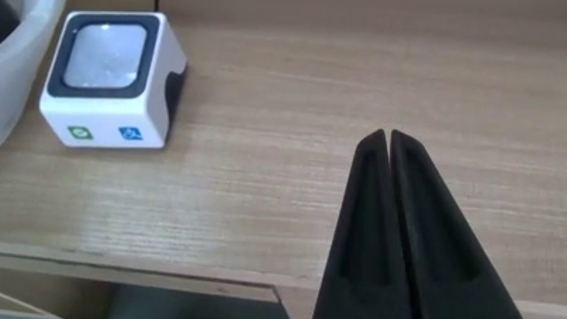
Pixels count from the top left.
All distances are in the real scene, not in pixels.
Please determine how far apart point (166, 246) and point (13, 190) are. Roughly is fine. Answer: about 0.15 m
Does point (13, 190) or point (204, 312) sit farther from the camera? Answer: point (204, 312)
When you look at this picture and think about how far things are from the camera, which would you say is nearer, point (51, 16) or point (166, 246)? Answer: point (166, 246)
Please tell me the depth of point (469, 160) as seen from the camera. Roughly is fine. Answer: about 0.42 m
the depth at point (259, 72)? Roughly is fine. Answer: about 0.49 m
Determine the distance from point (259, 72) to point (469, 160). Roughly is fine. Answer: about 0.23 m
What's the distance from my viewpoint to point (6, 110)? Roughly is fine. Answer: about 0.45 m
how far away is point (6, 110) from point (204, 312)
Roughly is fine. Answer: about 0.73 m
